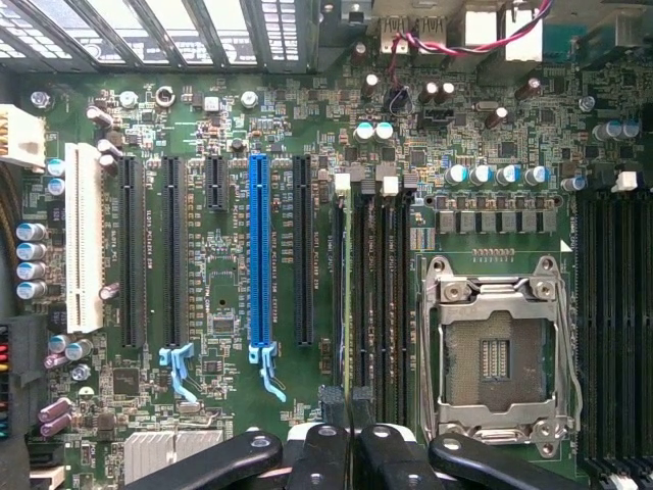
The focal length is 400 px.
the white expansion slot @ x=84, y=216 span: 87 millimetres
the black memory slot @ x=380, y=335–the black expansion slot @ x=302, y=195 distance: 78 millimetres
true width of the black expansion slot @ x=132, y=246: 12 millimetres
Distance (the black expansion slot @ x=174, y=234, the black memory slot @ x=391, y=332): 115 millimetres
